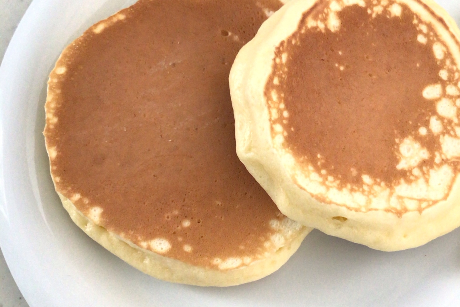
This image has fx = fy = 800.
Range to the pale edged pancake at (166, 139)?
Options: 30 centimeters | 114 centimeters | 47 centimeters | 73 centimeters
30 centimeters
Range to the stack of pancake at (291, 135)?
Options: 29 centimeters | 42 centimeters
29 centimeters
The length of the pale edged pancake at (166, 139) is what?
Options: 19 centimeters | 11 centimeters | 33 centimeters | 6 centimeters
11 centimeters
